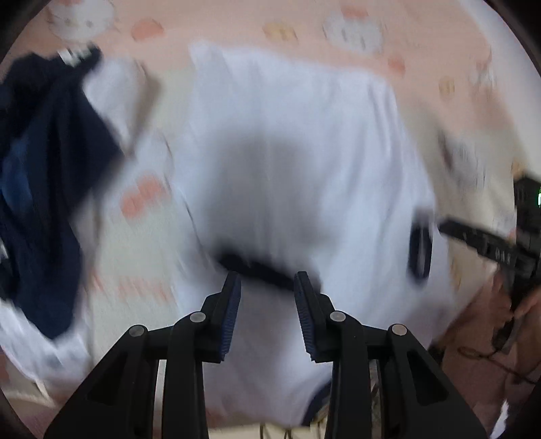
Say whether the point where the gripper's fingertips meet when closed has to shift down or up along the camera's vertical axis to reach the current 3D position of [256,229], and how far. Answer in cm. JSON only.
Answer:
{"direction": "up", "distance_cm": 3.2}

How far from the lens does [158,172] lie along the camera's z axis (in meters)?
0.17

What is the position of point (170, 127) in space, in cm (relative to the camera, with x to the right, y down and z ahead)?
(-10.0, -10.1, 18.0)

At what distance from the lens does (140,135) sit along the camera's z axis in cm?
16.8

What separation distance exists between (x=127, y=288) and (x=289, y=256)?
14.2 centimetres

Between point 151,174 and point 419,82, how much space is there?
633 millimetres

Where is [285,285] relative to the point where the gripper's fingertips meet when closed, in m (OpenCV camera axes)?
(0.015, 0.015, 0.040)

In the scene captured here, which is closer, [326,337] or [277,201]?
[326,337]

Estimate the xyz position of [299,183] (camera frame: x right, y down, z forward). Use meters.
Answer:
(0.031, -0.041, 0.196)

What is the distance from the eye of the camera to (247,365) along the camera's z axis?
146 mm

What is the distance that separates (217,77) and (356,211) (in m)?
0.23

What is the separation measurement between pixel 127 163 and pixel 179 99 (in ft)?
0.31

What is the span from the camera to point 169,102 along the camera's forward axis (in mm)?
186

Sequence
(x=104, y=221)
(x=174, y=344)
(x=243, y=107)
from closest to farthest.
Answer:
(x=174, y=344) < (x=104, y=221) < (x=243, y=107)

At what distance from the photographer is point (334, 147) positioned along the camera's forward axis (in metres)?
0.22

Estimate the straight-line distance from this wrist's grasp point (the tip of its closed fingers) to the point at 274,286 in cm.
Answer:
4.1

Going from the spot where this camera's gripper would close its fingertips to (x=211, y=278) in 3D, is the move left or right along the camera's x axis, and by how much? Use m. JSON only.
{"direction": "left", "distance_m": 0.044}

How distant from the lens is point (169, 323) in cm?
14.2

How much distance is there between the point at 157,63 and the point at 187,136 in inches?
6.36

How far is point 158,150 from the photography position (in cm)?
17.2

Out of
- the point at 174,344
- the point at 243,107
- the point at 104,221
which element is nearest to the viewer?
the point at 174,344

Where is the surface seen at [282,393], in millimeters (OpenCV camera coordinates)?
(13, 152, 144)

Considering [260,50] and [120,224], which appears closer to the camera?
[120,224]

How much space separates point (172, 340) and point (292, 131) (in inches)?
8.56

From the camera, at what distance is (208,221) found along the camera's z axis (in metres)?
0.17

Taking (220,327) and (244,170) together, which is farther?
(244,170)

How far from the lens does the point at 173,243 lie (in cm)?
15.8
